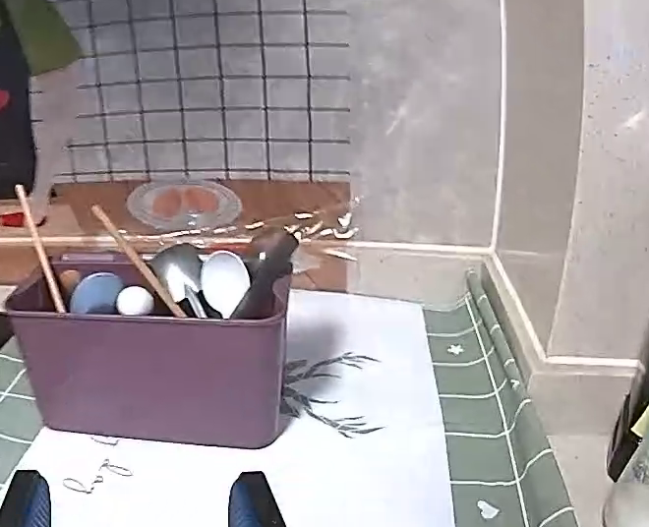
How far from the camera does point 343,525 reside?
0.344m

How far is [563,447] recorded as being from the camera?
1.378 feet

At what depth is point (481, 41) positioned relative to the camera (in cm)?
52.7

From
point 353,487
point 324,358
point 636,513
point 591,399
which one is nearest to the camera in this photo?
point 636,513

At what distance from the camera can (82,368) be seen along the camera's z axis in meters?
0.377

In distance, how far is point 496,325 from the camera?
500mm

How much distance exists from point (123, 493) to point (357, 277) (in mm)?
330

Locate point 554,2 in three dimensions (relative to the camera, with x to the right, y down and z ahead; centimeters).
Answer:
(17.6, -18.5, 38.6)

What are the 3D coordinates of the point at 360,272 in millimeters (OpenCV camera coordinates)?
(36, 9, 608)

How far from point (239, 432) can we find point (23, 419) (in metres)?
0.173

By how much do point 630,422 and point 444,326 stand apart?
227 mm

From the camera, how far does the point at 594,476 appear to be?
1.285 ft

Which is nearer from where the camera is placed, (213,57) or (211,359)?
(211,359)

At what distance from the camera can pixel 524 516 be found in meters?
0.352

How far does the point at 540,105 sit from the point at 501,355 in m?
0.196

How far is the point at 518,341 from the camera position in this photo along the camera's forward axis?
455 mm

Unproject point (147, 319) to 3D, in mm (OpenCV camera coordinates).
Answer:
(-107, 34, 358)

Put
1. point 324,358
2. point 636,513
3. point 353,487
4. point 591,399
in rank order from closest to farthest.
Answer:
point 636,513, point 353,487, point 591,399, point 324,358

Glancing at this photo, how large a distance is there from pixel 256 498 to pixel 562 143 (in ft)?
1.211

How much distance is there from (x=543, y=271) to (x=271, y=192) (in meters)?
0.274

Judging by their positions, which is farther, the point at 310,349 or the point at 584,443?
the point at 310,349

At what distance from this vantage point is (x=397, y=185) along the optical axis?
1.921 feet

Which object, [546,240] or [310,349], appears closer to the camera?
[546,240]
